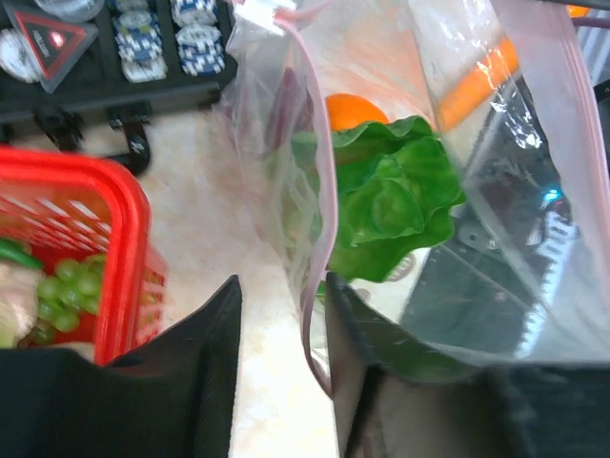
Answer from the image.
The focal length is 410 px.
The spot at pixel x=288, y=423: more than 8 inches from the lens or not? Yep
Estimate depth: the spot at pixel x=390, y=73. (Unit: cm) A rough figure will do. Approx. 42 centimeters
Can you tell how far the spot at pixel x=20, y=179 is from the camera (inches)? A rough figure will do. Approx. 6 inches
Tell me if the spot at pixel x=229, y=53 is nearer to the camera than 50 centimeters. Yep
